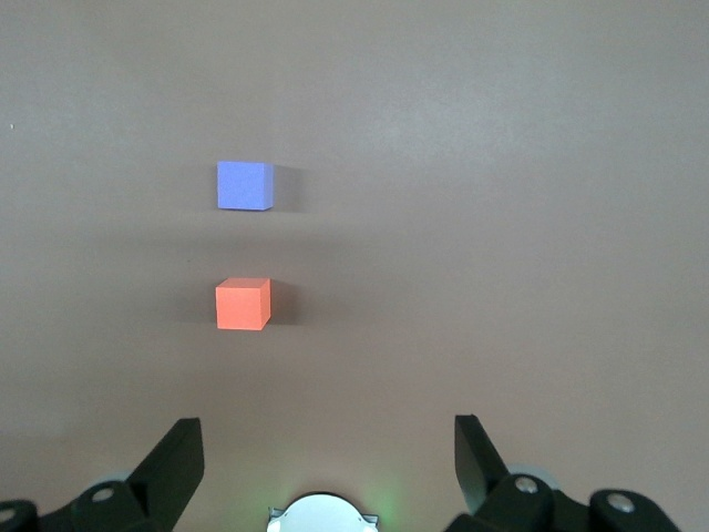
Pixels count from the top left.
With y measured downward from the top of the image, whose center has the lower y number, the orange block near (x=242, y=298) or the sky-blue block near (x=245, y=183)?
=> the sky-blue block
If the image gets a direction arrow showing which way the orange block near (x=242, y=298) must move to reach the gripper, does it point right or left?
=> right
